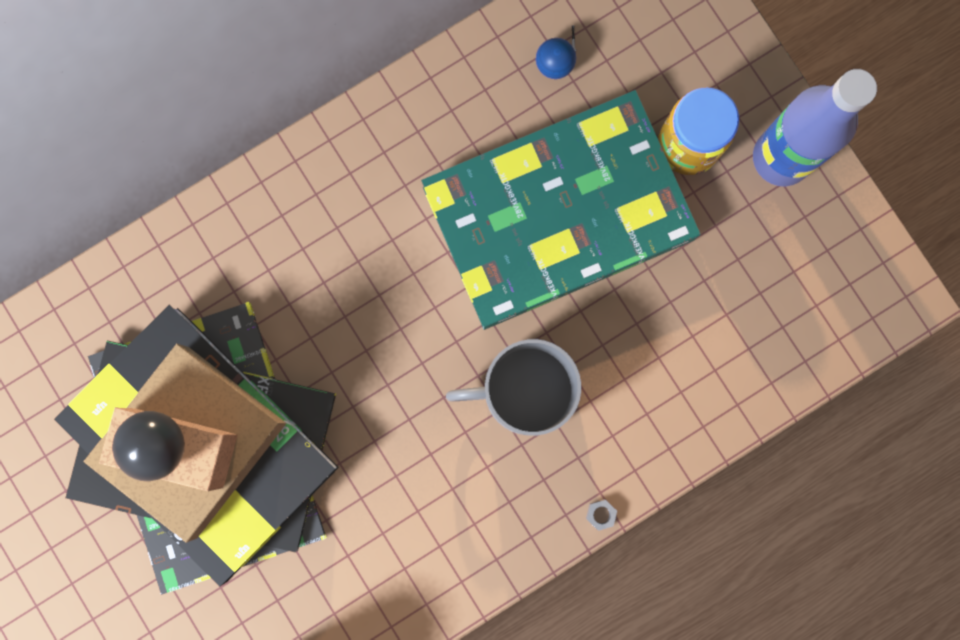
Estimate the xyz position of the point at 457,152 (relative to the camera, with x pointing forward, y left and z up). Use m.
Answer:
(1.158, 0.022, 0.165)

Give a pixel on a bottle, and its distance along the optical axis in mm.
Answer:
(812, 129), 996 mm

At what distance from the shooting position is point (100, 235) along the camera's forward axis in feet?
5.771

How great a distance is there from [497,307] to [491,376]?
7.1 centimetres

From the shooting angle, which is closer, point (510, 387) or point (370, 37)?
point (510, 387)

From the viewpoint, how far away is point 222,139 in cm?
168.8

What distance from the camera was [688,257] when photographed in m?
1.147

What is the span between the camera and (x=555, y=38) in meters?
1.137

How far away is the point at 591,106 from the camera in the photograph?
116.2cm

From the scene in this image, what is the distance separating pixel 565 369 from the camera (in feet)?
3.717

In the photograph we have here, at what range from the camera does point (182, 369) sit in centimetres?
104.1

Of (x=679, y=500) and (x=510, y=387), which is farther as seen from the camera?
(x=679, y=500)

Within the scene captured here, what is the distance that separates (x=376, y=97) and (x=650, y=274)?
1.057 ft

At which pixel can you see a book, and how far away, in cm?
(560,209), 111.6 cm

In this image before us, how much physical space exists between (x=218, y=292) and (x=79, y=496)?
0.760 feet

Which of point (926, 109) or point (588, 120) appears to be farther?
point (926, 109)

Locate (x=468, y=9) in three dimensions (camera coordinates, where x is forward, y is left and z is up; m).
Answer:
(1.790, 0.018, 0.474)

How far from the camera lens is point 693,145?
1.058 meters

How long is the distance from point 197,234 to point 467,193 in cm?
27.0
